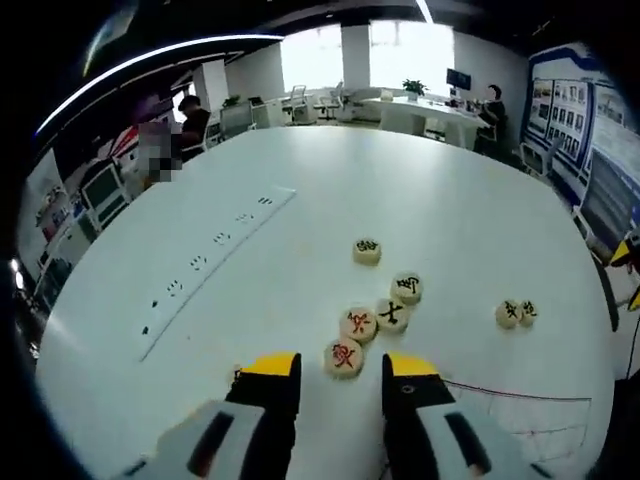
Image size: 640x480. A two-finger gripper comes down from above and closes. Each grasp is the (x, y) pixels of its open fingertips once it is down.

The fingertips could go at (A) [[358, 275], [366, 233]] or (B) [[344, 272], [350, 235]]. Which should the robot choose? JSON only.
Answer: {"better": "A", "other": "slips"}

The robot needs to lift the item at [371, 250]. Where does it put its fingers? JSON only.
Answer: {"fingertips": [[342, 251], [391, 254]]}

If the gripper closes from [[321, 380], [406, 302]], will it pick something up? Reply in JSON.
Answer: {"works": false, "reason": "blocked"}

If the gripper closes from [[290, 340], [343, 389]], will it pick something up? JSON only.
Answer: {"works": false, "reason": "slips"}

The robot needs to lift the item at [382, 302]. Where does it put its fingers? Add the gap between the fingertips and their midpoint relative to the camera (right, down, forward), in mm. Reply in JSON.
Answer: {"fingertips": [[335, 307], [384, 354]], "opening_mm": 53, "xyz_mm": [17, 53, 150]}

